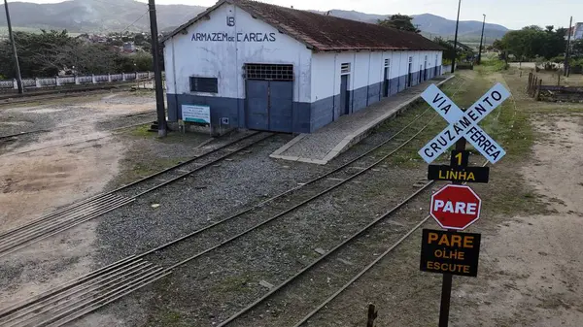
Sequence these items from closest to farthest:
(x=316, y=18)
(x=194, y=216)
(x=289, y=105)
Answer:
1. (x=194, y=216)
2. (x=289, y=105)
3. (x=316, y=18)

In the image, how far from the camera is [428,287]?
23.9 feet

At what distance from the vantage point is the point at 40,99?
29.8 m

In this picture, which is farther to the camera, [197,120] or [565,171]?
[197,120]

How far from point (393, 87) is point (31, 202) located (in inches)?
941

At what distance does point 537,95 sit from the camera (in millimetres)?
29578

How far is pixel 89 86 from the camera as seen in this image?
1442 inches

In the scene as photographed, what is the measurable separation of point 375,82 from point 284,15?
25.6 feet

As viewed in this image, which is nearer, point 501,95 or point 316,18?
point 501,95

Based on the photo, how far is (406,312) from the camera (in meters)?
6.60

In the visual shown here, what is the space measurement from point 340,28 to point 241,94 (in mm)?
8825

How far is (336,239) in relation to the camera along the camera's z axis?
29.6ft

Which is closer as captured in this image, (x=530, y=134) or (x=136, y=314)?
(x=136, y=314)

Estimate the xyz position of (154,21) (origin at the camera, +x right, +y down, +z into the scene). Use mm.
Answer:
(-5223, -5389, 17047)

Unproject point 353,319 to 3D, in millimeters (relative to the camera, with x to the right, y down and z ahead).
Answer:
(883, 2239, 6422)

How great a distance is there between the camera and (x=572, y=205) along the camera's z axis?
1097cm

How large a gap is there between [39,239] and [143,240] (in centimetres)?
211

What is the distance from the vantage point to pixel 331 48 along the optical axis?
1778cm

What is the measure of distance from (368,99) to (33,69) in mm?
30996

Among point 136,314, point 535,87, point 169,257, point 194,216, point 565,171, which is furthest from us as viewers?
point 535,87

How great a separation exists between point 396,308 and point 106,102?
26749 millimetres

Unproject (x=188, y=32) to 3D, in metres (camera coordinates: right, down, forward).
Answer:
(-4.30, -5.50, 18.83)

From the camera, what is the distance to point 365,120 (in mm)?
20281
